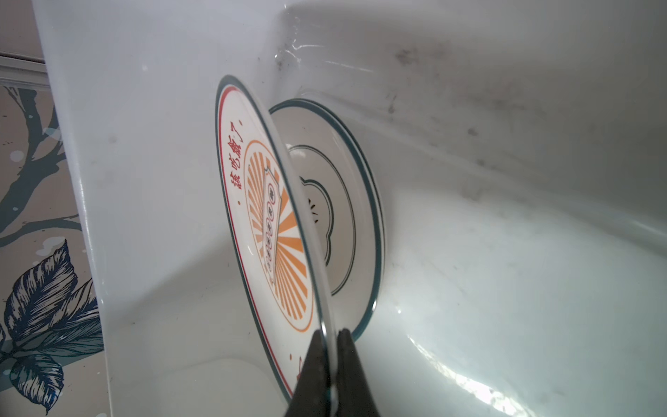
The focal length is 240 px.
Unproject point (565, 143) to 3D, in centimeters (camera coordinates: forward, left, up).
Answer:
(8.6, -8.3, 2.2)

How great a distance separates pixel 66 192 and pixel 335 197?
623 millimetres

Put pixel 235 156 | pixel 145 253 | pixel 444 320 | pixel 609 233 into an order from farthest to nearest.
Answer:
pixel 145 253
pixel 235 156
pixel 444 320
pixel 609 233

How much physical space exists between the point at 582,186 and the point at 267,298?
19.6 centimetres

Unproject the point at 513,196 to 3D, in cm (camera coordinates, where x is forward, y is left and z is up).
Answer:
(10.0, -7.5, 0.5)

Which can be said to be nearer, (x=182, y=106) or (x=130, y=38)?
(x=130, y=38)

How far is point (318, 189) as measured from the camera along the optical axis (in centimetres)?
17.5

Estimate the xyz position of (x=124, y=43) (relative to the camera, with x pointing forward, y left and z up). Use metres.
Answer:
(0.148, 0.134, 0.099)

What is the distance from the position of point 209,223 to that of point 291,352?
6.34 inches

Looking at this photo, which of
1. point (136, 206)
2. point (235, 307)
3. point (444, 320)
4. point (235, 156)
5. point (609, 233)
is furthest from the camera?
point (235, 307)

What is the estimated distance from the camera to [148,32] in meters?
0.151

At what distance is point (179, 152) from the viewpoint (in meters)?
0.203

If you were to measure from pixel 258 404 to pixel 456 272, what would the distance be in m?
0.202

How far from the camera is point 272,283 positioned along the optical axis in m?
0.184

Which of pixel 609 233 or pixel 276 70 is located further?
pixel 276 70

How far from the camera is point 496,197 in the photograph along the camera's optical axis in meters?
0.104

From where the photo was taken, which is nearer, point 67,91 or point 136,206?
point 67,91

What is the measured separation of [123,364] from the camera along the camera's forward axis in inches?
8.17

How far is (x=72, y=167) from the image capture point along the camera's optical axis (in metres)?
0.169

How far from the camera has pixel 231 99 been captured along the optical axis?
143 mm

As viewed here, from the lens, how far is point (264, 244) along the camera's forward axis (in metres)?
0.177

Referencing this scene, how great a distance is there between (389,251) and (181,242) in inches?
8.48

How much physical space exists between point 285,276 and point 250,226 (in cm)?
6.3
